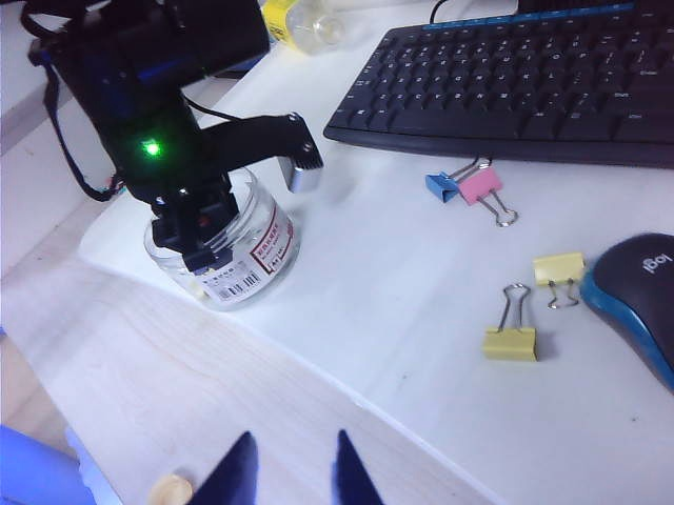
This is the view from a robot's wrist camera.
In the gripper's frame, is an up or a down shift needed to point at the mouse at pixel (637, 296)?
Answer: Go down.
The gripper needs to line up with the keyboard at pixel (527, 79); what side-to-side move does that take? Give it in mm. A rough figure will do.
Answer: Approximately 137 mm to the right.
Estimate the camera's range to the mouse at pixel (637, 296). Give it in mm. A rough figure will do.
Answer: Roughly 211 mm from the viewpoint.
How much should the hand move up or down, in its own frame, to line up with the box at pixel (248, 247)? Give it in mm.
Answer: Go 94 mm down.
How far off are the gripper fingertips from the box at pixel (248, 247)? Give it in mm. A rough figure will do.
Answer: The box at pixel (248, 247) is 254 mm away.
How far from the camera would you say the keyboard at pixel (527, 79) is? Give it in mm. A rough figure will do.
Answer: Its depth is about 352 mm.
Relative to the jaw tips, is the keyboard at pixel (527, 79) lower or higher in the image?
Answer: In the image, the keyboard at pixel (527, 79) appears higher than the jaw tips.
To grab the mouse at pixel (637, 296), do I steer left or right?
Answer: My answer: right.
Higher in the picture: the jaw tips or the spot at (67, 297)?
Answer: The spot at (67, 297) is higher in the picture.
